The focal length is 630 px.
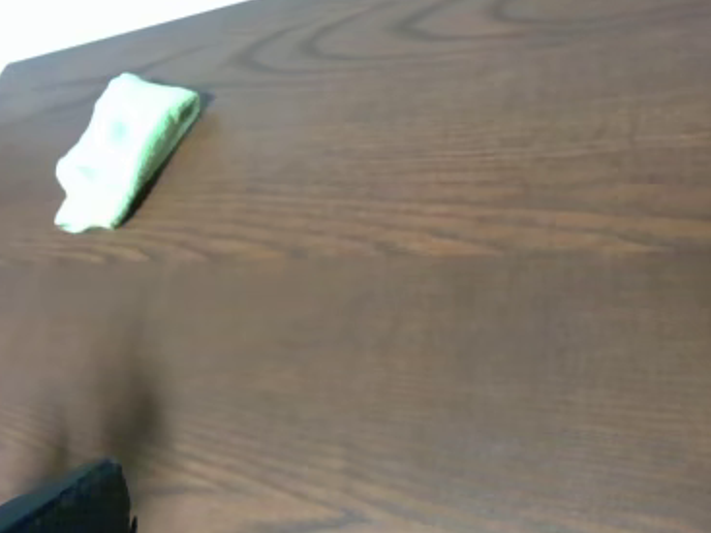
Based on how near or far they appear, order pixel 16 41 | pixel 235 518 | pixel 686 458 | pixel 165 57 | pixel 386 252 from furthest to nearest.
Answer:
pixel 16 41
pixel 165 57
pixel 386 252
pixel 235 518
pixel 686 458

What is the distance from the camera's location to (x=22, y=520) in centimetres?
7.6

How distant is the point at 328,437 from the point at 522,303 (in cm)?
15.2

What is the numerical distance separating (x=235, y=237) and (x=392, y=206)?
149 millimetres

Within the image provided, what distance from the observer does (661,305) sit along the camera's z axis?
341mm

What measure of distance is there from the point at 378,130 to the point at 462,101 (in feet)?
0.245

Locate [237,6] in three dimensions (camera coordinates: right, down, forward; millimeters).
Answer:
(-136, -303, 760)

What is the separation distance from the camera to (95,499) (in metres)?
0.091

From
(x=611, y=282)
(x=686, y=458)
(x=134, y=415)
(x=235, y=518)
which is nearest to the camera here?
(x=686, y=458)

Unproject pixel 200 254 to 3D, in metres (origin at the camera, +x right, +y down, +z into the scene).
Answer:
(-0.133, -0.010, 0.565)

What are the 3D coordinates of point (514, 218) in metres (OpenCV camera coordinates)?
(0.109, -0.033, 0.421)

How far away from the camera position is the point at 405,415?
0.390 m

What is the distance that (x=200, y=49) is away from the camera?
2.457ft

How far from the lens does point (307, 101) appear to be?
60.1 cm

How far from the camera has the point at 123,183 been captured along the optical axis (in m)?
0.630

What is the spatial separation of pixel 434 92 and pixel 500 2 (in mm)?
103

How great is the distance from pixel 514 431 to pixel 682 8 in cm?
33.0

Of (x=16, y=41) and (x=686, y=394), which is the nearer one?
(x=686, y=394)

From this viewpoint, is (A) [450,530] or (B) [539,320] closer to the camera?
(A) [450,530]

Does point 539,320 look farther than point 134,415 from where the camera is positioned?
No

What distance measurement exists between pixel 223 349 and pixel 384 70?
0.281 meters

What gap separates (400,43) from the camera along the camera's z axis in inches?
22.70

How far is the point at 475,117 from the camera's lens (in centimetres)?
48.5
